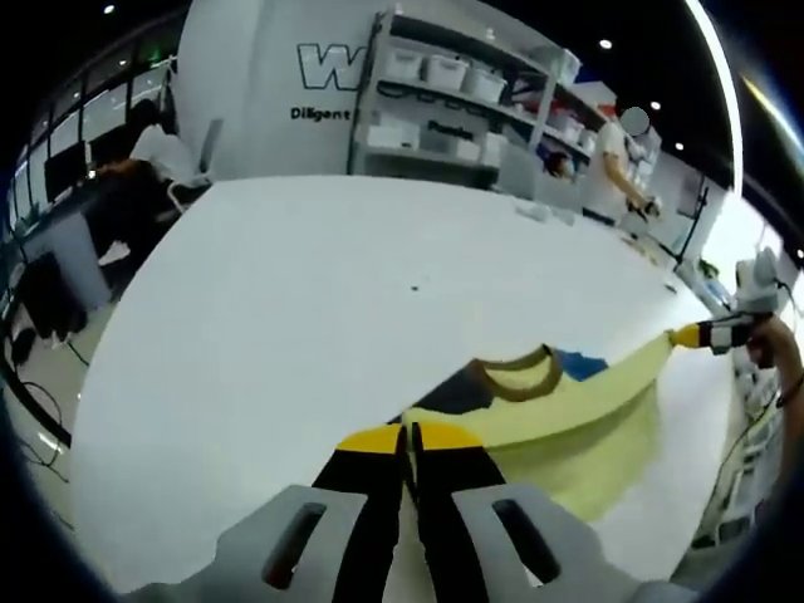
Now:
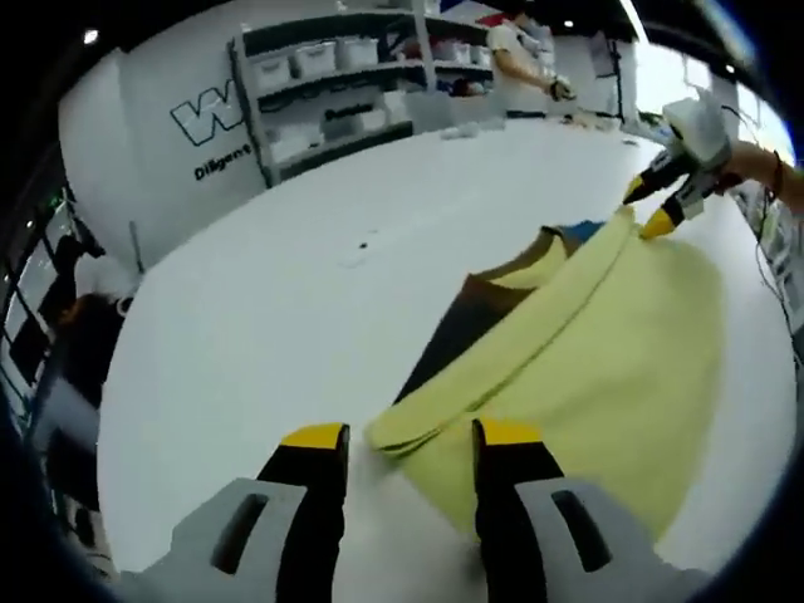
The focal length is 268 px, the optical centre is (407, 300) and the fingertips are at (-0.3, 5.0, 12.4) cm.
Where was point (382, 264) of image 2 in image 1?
[420, 309]
